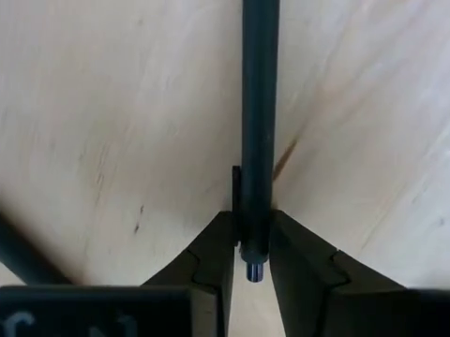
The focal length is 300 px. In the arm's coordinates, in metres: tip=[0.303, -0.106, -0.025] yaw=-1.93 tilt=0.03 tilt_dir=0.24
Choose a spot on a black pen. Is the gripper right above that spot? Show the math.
Black pen: at (257, 131)
Where the gripper would land: (241, 224)
Offset right in the image ≈ 0.004 m
Offset up in the image ≈ 0.036 m
Image right, in the arm's axes = (cos(yaw), sin(yaw)) = (cos(-1.93), sin(-1.93)) = (-0.352, -0.936)
Image up, in the arm's axes = (-sin(yaw), cos(yaw)) = (0.936, -0.352)
Move = offset right × image right + offset up × image up = 0.004 × (-0.352, -0.936) + 0.036 × (0.936, -0.352) = (0.032, -0.016) m
Goal = tip + move = (0.303, -0.106) + (0.032, -0.016) = (0.335, -0.122) m
Distance to move = √(0.032² + (-0.016)²) = 0.036 m
Lined up (within 0.02 m)? 0.036 ≥ 0.02, so no
